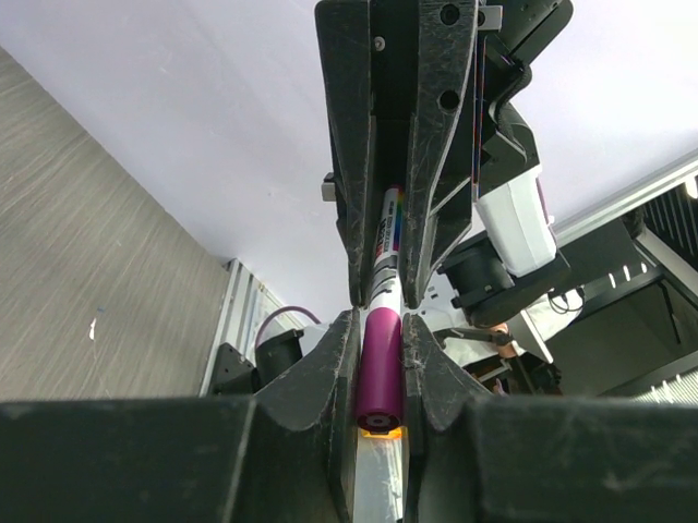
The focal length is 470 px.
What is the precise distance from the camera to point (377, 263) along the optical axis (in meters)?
0.165

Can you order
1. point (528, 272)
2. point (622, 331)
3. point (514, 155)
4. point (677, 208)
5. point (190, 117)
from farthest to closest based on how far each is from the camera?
point (622, 331) → point (677, 208) → point (190, 117) → point (528, 272) → point (514, 155)

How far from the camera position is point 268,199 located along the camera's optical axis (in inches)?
31.60

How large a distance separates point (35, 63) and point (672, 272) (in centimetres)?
495.0

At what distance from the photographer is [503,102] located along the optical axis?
0.296m

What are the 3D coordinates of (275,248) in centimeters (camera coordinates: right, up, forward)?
(-13.0, 2.2, 86.1)

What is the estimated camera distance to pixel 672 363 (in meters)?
3.873

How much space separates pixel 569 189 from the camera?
82.6cm

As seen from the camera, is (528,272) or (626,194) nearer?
(528,272)

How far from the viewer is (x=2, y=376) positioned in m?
0.415

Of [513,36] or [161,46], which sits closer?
[513,36]

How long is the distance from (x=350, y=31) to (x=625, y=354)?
5067 millimetres

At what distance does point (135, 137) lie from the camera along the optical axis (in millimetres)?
723

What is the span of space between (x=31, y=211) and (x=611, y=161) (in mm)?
859

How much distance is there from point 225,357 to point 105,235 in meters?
0.223

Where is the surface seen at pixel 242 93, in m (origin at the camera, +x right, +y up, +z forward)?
(-0.153, 0.246, 0.701)

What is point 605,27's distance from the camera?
672 millimetres

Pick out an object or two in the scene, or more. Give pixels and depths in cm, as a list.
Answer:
- magenta cap (380, 365): 11.6 cm
